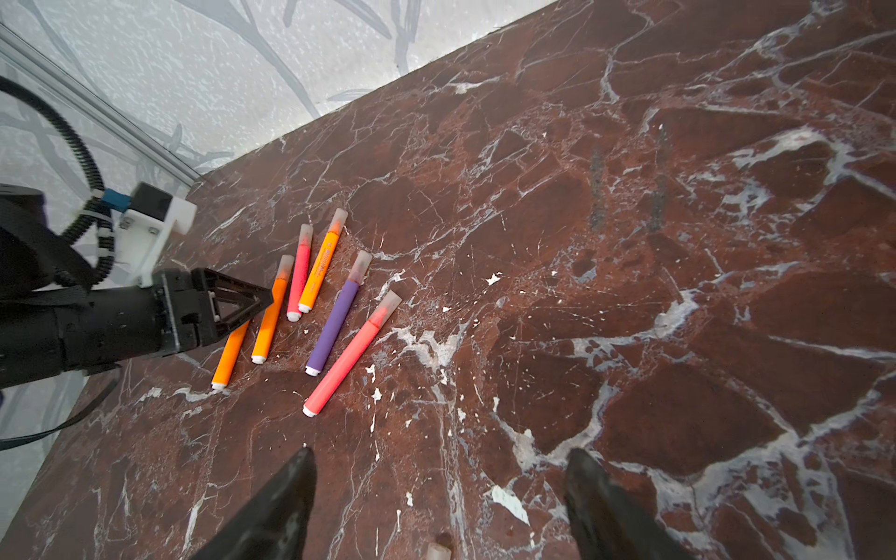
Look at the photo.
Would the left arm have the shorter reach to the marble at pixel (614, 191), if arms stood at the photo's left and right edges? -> no
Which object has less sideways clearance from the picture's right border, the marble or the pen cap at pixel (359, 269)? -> the marble
